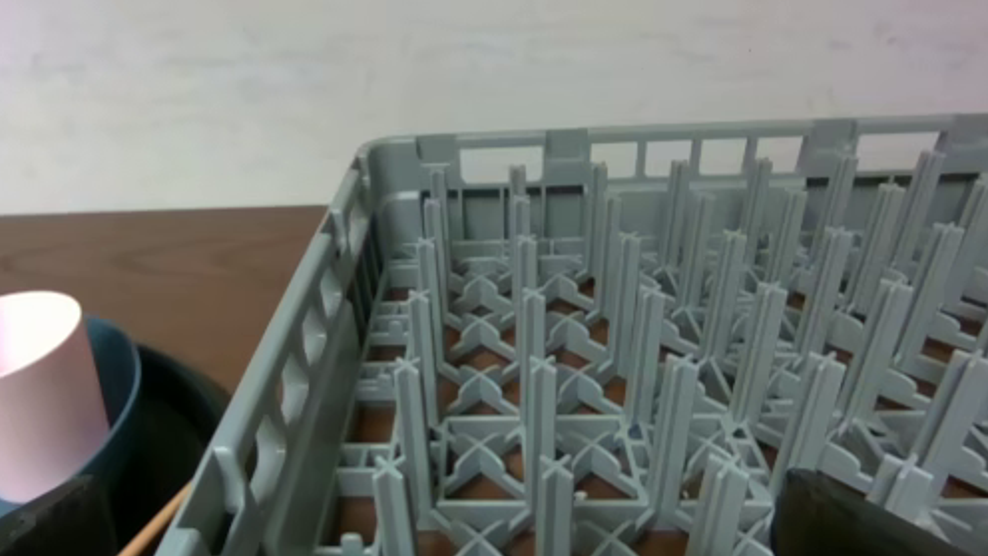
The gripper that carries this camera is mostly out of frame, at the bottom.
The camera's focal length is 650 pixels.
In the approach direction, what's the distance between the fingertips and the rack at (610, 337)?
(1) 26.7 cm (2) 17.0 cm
1
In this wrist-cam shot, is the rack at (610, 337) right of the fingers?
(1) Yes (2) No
1
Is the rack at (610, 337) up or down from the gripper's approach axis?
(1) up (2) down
2
